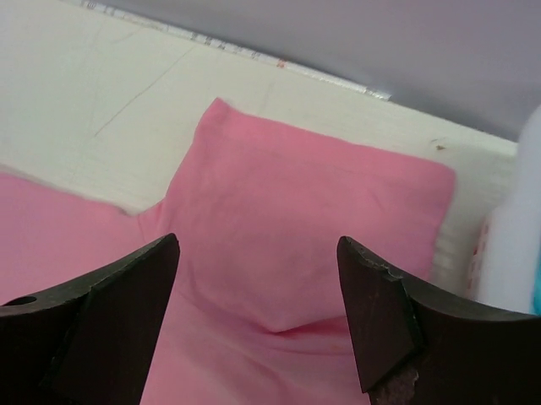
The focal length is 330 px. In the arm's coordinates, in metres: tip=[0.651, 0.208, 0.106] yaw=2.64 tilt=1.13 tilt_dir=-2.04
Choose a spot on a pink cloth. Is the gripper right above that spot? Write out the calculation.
Pink cloth: pixel (262, 200)
Going straight down, the gripper lands at: (268, 259)
Gap right in the picture ~ -0.005 m
Gap up in the picture ~ 0.041 m
Picture right, in the arm's axes = (cos(yaw), sin(yaw)) = (cos(2.64), sin(2.64)) = (-0.877, 0.481)
Picture up, in the arm's axes = (-sin(yaw), cos(yaw)) = (-0.481, -0.877)
Move = gap right * picture right + gap up * picture up = -0.005 * (-0.877, 0.481) + 0.041 * (-0.481, -0.877) = (-0.015, -0.038) m
Target = tip + move = (0.651, 0.208) + (-0.015, -0.038) = (0.636, 0.170) m
Length of the move = sqrt((-0.015)**2 + (-0.038)**2) = 0.041 m
Lined up (within 0.02 m)? 0.041 >= 0.02, so no
